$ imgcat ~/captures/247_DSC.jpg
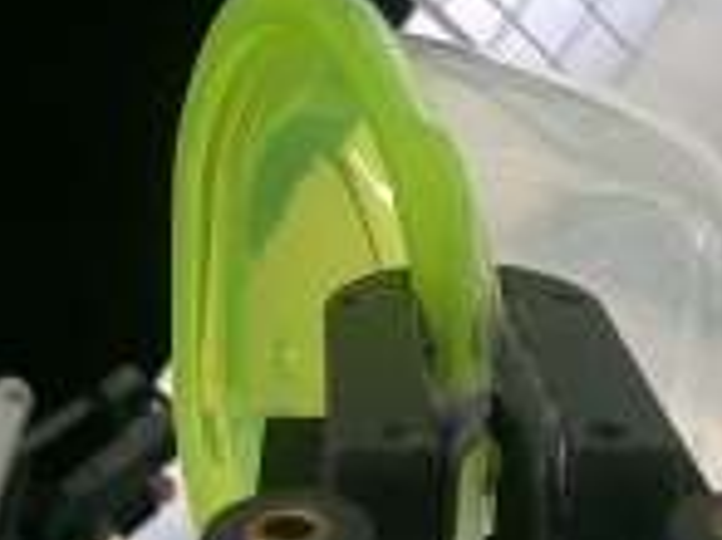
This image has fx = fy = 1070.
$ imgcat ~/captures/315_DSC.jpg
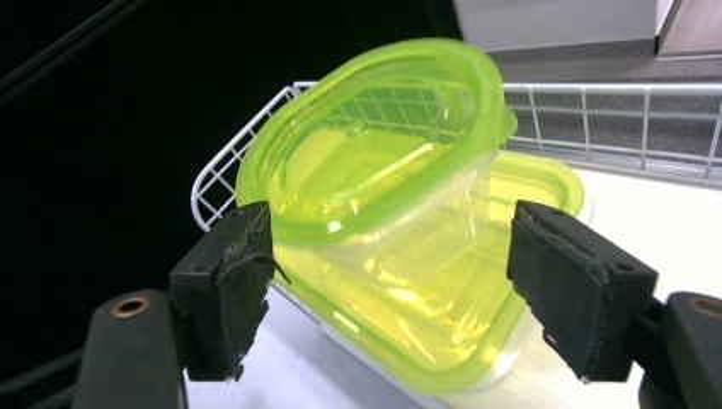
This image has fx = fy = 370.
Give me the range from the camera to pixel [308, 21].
The depth is 1.288 m.
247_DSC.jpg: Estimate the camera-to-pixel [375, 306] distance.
I'd estimate 0.108 m.
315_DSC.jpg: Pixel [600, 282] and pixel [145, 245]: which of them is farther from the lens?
That's pixel [145, 245].
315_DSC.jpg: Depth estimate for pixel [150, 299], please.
It's 0.068 m away.
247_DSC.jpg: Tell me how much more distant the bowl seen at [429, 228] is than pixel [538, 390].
Approximately 0.024 m.
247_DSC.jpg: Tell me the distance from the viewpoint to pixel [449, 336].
The depth is 0.106 m.
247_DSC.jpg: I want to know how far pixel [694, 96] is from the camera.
The depth is 0.349 m.
